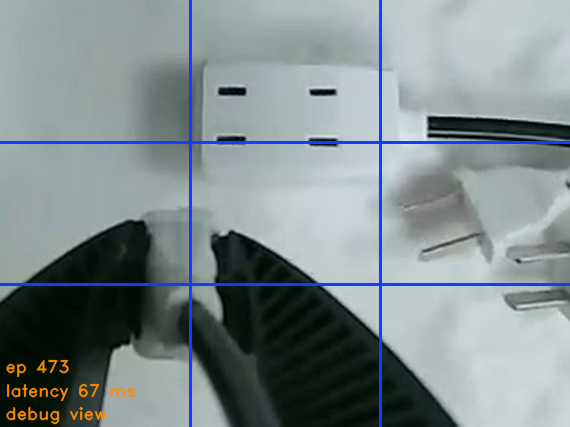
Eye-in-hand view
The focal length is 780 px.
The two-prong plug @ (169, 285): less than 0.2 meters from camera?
yes
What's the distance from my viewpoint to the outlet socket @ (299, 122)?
Roughly 0.186 meters.
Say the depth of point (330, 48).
It's about 0.209 meters away.
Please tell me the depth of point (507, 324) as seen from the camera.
Around 0.207 meters.
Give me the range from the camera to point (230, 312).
Roughly 0.120 meters.
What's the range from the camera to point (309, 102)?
The depth is 0.186 meters.
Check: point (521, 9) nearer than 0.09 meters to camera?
no
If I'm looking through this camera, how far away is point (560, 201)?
It's 0.196 meters away.
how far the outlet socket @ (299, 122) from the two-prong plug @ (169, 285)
About 0.077 meters apart.
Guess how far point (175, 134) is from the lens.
The camera is 0.205 meters from point (175, 134).
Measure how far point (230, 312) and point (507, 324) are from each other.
That's roughly 0.108 meters.
